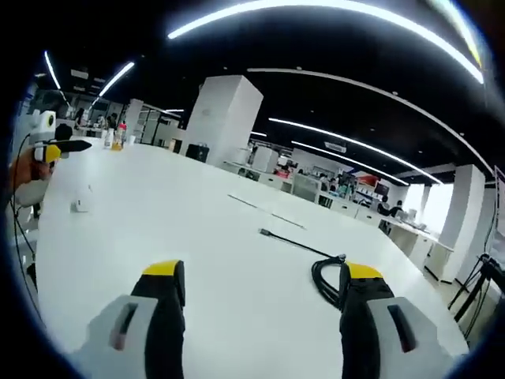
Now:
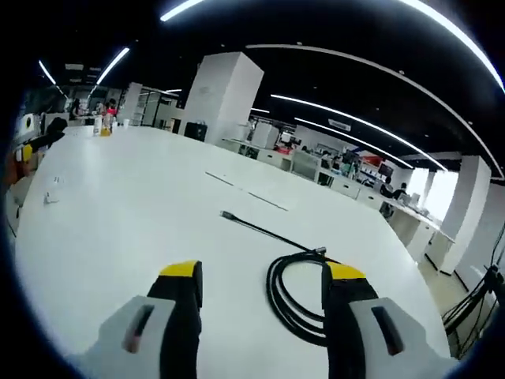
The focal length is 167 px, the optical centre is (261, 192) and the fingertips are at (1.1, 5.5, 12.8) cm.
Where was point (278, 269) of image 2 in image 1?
[316, 272]
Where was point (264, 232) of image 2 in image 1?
[296, 245]
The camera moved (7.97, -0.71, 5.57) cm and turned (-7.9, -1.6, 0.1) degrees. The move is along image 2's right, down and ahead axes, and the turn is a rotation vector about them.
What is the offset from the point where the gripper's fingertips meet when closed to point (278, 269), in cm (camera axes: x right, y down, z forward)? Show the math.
In image 1: (316, 272)
Lens distortion: too large to triangulate
Depth ≈ 20.6 cm
Right of the camera ≈ 2.2 cm
Down from the camera ≈ 10.3 cm
From the fingertips = (right, down, depth) − fingertips = (2.2, 10.3, 20.6) − (1.1, 5.5, 12.8) = (1.1, 4.8, 7.8) cm
Between the fingers? no
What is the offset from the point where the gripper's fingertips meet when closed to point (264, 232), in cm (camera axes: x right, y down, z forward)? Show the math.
In image 1: (296, 245)
Lens distortion: small
Without the rotation = (296, 245) rotated by (7.9, 1.6, -0.1) degrees = (300, 221)
Disparity in x = 300 − 264 = 36 px
Pixels from centre = 300 − 261 = 39 px
Depth = (focal length × move right − pixels from centre × move ahead) ÷ disparity = (167 × 7.97 − 39 × 5.57) ÷ 36 = (1330.99 − 217.23) ÷ 36 = 1113.76 ÷ 36 = 30.9 cm
Right of the camera ≈ 0.5 cm
Down from the camera ≈ 7.6 cm
From the fingertips = (right, down, depth) − fingertips = (0.5, 7.6, 30.9) − (1.1, 5.5, 12.8) = (-0.6, 2.1, 18.1) cm
Between the fingers? no
